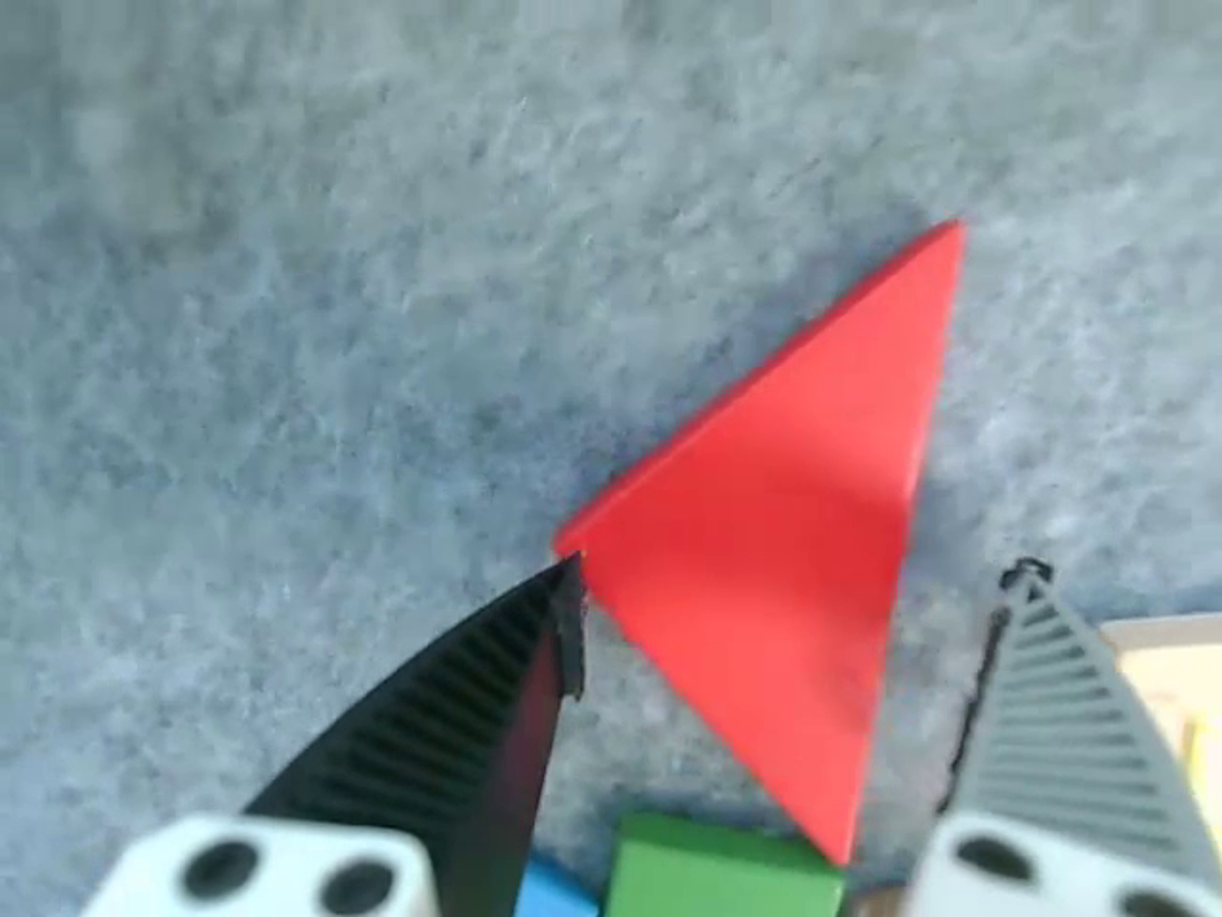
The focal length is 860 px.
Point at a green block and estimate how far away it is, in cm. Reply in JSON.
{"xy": [680, 868], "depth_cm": 13.1}
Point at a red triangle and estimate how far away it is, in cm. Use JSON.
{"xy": [745, 553], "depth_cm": 11.8}
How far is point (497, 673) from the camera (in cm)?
10.2
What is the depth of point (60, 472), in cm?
13.2
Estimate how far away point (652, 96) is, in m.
0.111
